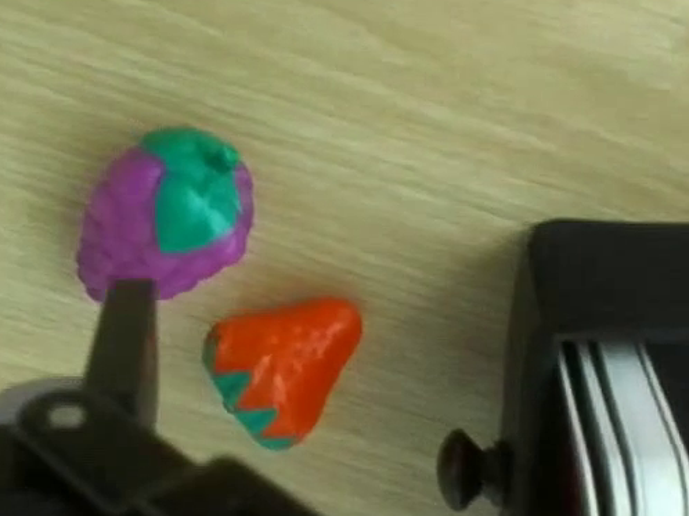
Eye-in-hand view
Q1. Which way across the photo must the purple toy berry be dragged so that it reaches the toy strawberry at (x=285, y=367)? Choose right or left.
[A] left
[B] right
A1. B

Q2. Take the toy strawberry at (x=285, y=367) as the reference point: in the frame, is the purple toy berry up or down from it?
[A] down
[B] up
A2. B

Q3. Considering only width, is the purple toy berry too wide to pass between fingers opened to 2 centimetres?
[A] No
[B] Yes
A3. B

